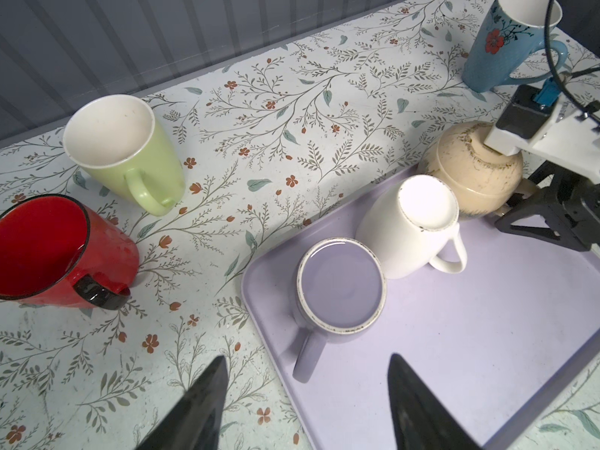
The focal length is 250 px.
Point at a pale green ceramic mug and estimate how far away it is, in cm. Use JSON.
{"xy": [115, 141], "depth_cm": 28.1}
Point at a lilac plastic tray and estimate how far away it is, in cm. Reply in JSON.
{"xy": [500, 330], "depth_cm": 27.6}
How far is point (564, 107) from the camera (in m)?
0.210
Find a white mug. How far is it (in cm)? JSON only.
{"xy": [408, 227], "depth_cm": 21.1}
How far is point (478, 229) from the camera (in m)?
0.320
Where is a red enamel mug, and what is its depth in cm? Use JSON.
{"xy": [53, 255], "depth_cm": 26.4}
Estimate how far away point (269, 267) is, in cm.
29.5
